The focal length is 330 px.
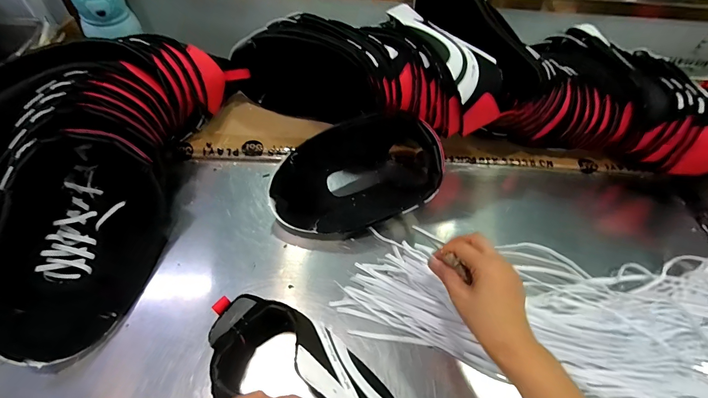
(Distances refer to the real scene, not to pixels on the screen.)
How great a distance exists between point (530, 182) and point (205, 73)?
0.616m

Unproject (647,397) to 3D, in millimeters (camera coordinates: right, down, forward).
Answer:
(331, 223, 377)

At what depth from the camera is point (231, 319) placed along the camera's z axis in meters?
0.325

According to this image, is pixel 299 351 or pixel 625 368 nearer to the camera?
pixel 299 351

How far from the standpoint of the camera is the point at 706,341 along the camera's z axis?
16.44 inches

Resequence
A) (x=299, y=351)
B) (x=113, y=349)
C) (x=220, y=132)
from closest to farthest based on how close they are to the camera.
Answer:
(x=299, y=351) < (x=113, y=349) < (x=220, y=132)

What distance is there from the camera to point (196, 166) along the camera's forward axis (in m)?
0.547

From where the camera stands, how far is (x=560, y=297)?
0.448 metres

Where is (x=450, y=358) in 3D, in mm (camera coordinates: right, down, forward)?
(114, 187, 393)

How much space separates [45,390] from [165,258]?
17.2 cm

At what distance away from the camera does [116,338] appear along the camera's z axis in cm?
38.6

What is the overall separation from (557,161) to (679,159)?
0.166 meters

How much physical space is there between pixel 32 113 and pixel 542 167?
0.724m

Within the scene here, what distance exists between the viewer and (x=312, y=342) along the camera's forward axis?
1.092 feet

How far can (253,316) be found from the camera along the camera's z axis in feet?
1.119

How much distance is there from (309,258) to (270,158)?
0.192 metres

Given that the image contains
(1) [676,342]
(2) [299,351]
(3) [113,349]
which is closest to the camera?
(2) [299,351]

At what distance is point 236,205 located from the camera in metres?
0.505

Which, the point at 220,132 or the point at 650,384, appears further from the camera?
the point at 220,132

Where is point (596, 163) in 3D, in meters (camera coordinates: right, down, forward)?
(0.438, -0.064, 0.604)

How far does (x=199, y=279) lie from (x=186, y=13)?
48.5cm

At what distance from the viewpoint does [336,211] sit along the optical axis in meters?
0.489

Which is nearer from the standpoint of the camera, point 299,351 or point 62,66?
point 299,351
